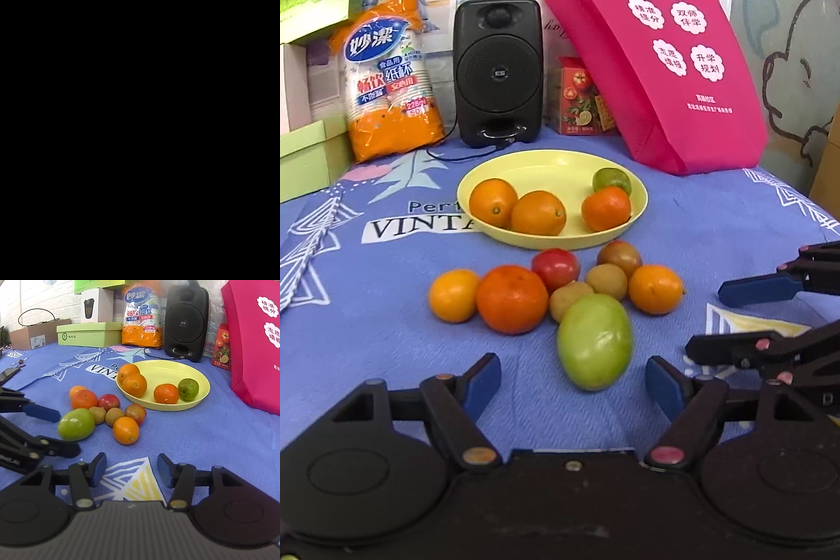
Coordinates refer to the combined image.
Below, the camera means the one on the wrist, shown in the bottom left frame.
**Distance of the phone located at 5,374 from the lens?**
Maybe 340 mm.

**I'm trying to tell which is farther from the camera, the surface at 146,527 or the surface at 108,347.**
It's the surface at 108,347.

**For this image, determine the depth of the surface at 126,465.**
It's roughly 163 mm from the lens.

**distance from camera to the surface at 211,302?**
391 mm.

